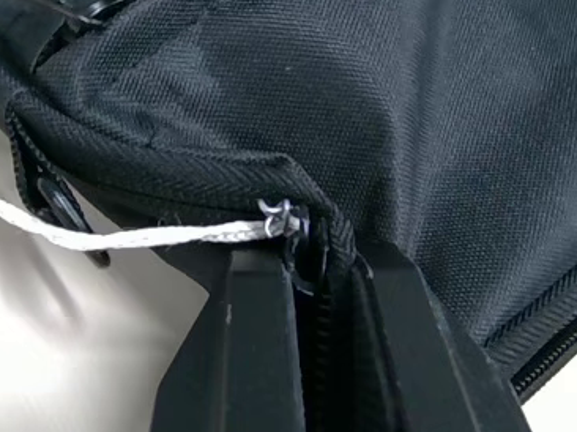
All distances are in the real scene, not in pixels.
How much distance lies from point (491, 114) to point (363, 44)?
29 mm

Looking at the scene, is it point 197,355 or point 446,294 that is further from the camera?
point 446,294

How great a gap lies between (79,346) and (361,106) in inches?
2.58

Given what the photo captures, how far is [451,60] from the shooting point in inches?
4.47

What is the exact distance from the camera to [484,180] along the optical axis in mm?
109

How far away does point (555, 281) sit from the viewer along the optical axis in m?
0.110

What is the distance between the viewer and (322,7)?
101 millimetres

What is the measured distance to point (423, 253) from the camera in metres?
0.100

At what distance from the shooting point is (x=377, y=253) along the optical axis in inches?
3.26

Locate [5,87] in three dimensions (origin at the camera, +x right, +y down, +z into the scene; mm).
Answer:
(-43, -20, 92)

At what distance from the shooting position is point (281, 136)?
0.096 metres

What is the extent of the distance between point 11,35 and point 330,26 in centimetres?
5.1

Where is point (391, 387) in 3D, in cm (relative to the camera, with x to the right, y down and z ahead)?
(1.0, 1.7, 6.5)

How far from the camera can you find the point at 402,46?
4.21 inches

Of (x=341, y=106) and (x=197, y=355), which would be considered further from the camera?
(x=341, y=106)

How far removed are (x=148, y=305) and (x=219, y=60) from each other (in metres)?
0.047

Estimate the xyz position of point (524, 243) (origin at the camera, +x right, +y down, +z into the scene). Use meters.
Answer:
(0.039, 0.005, 0.107)

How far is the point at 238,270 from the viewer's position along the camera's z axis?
0.078m

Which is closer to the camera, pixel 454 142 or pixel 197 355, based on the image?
pixel 197 355
